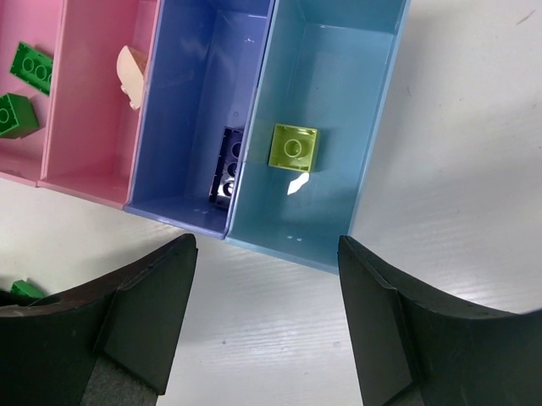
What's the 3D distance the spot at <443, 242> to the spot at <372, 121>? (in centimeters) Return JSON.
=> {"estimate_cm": 10}
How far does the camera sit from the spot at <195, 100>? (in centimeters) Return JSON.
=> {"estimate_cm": 27}
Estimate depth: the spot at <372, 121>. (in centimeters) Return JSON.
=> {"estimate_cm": 25}
